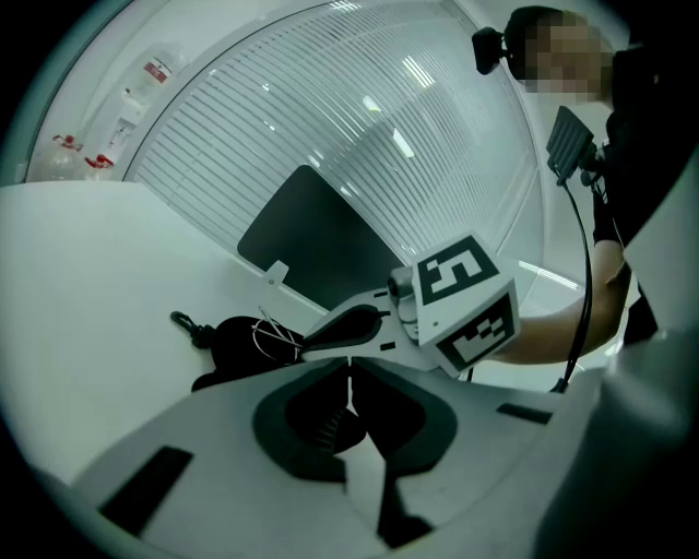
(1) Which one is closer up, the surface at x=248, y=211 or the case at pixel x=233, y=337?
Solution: the case at pixel x=233, y=337
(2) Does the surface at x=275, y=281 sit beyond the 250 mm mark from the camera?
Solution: yes
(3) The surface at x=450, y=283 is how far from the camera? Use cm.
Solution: about 8.9 cm
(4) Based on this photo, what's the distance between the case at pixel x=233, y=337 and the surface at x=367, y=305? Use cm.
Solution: about 14.1 cm
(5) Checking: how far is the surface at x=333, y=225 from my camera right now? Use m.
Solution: about 0.345 m
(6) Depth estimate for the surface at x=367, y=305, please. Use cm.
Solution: about 16.3 cm
